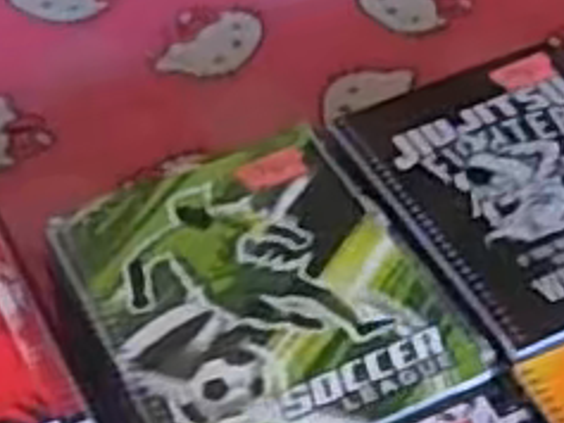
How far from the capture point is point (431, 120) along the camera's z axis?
77.1 cm

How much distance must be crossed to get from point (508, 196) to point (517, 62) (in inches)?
4.81

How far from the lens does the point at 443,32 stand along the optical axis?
3.303 ft

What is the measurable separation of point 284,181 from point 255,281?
2.92 inches

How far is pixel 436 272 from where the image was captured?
68.5cm

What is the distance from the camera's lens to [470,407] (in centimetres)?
61.4

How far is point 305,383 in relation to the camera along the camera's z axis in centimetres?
63.7

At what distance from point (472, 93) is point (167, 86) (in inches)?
11.46

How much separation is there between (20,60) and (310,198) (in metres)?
0.382

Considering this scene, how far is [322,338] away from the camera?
2.155 ft

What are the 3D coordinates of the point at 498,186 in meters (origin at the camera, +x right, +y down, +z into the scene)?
(0.116, -0.014, 0.723)

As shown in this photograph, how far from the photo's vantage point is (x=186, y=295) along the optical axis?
0.686 metres

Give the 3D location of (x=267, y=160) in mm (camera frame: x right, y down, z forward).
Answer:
(-7, -28, 753)

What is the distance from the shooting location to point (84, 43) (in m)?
1.046

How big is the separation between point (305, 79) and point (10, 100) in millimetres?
208

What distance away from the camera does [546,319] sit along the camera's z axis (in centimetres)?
65.2

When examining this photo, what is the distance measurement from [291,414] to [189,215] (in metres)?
0.147

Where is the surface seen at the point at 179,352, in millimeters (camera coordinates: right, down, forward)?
(-48, 67, 657)
